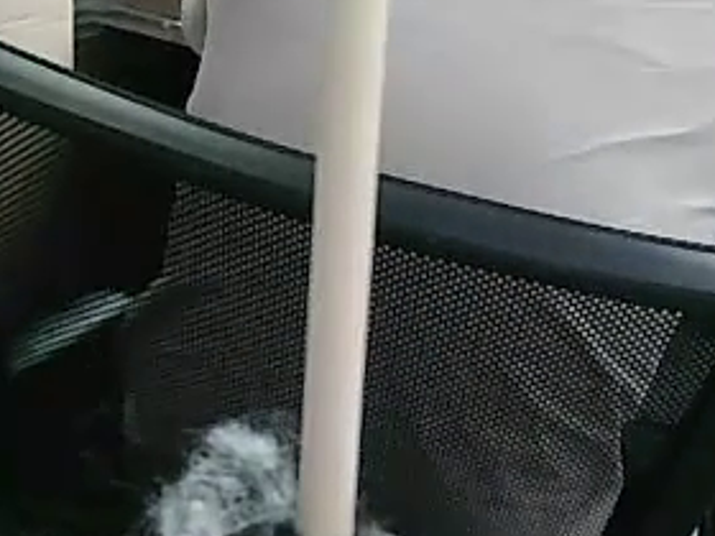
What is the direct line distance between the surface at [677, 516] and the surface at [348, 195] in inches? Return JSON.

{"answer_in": 21.1}

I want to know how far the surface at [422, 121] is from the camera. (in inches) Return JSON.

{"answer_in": 26.5}

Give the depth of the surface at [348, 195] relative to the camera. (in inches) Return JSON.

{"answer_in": 5.0}

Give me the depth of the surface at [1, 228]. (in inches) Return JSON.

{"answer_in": 27.8}

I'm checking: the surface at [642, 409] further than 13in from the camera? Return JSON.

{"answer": true}

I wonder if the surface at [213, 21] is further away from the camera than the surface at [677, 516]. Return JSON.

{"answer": true}

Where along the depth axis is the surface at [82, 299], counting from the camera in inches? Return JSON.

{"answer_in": 28.7}

